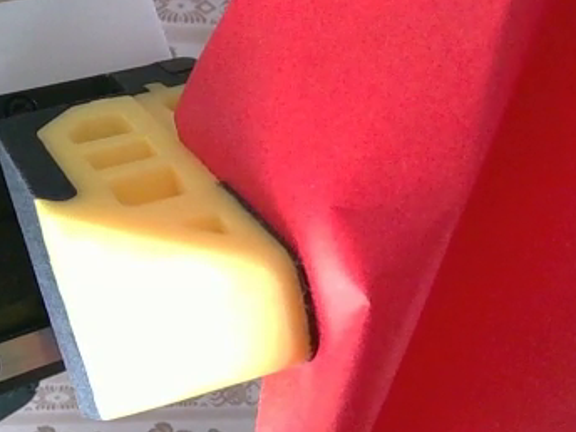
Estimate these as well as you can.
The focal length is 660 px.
Pixel (282, 334) lies at roughly 0.080 m from the camera.
Pixel (129, 134) lies at roughly 0.107 m from the camera.
Pixel (191, 273) lies at roughly 0.082 m from the camera.
Pixel (303, 369) lies at roughly 0.080 m from the camera.
Pixel (96, 201) lies at roughly 0.090 m from the camera.
Pixel (195, 156) lies at roughly 0.101 m from the camera.
The camera sees pixel (138, 57) at a depth of 0.153 m.
